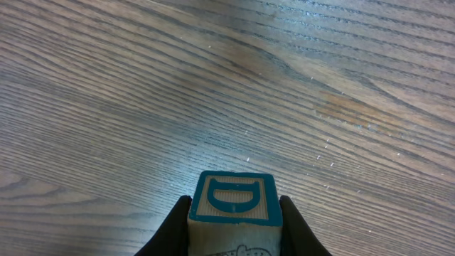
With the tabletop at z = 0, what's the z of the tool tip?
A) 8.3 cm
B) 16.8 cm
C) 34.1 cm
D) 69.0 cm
A
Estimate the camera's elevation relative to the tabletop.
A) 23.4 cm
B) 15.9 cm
B
